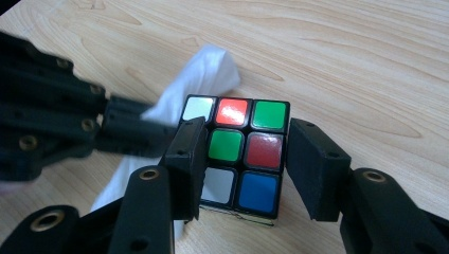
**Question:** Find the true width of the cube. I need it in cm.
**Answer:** 1.4 cm

